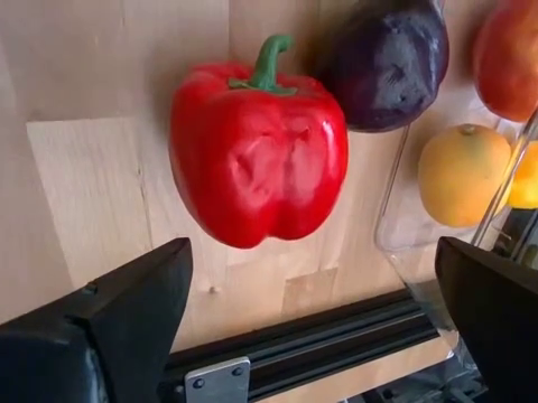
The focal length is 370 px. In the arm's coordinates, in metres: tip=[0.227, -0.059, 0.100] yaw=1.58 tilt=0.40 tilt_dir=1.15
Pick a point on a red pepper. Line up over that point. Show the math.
Red pepper: at (257, 147)
Spot straight below the gripper: (264, 199)
Error right in the picture ~ -0.003 m
Error up in the picture ~ 0.022 m
Picture right, in the arm's axes = (cos(yaw), sin(yaw)) = (cos(1.58), sin(1.58)) = (-0.009, 1.000)
Picture up, in the arm's axes = (-sin(yaw), cos(yaw)) = (-1.000, -0.009)
Move = error right * picture right + error up * picture up = -0.003 * (-0.009, 1.000) + 0.022 * (-1.000, -0.009) = (-0.022, -0.003) m
New position = tip + move = (0.227, -0.059) + (-0.022, -0.003) = (0.205, -0.062) m
Distance to move = sqrt((-0.022)**2 + (-0.003)**2) = 0.022 m
Already lined up (within 0.02 m)? 0.022 >= 0.02, so no
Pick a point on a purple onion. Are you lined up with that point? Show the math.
Purple onion: at (385, 61)
Spot straight below the gripper: (264, 199)
Error right in the picture ~ 0.067 m
Error up in the picture ~ 0.044 m
Picture right, in the arm's axes = (cos(yaw), sin(yaw)) = (cos(1.58), sin(1.58)) = (-0.009, 1.000)
Picture up, in the arm's axes = (-sin(yaw), cos(yaw)) = (-1.000, -0.009)
Move = error right * picture right + error up * picture up = 0.067 * (-0.009, 1.000) + 0.044 * (-1.000, -0.009) = (-0.045, 0.067) m
New position = tip + move = (0.227, -0.059) + (-0.045, 0.067) = (0.182, 0.008) m
Distance to move = sqrt((-0.045)**2 + 0.067**2) = 0.081 m
Lined up (within 0.02 m)? 0.081 >= 0.02, so no
